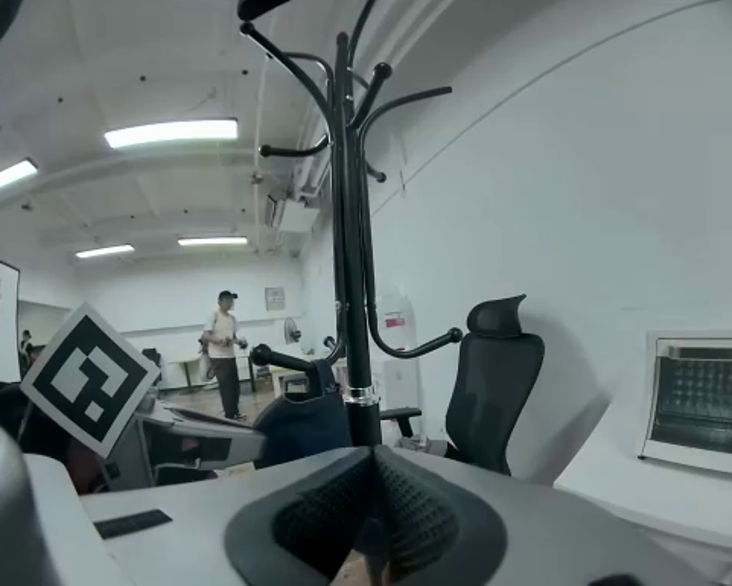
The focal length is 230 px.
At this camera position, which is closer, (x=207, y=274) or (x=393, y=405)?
(x=393, y=405)

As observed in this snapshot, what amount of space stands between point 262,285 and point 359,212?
5.44 meters

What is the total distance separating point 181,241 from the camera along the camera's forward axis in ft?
11.73

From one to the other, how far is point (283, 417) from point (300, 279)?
5.63m

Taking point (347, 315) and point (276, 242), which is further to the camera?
point (276, 242)

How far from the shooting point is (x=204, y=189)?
3261mm

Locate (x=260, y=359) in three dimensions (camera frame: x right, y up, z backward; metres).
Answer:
(-0.104, -0.063, -0.207)

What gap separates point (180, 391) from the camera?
159.48 inches

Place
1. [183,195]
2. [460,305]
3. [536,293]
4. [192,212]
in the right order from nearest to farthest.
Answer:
[536,293] < [460,305] < [183,195] < [192,212]

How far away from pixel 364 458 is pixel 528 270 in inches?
44.48

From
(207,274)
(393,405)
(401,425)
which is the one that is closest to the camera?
(401,425)

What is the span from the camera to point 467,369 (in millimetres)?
1039

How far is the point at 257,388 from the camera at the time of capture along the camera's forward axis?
15.183 ft

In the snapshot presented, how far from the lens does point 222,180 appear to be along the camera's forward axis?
317.2 centimetres

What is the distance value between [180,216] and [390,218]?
166.47 inches

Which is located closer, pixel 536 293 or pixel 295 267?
pixel 536 293

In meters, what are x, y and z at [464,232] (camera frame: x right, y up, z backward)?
(0.566, 0.365, -1.274)

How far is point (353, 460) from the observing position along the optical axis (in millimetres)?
84

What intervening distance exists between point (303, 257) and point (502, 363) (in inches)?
217.24

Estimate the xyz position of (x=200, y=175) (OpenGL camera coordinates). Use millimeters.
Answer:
(-2454, 1834, -2940)

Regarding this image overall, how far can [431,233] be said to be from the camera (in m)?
1.54

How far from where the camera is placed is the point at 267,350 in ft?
0.70

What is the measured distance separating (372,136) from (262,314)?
14.040 feet
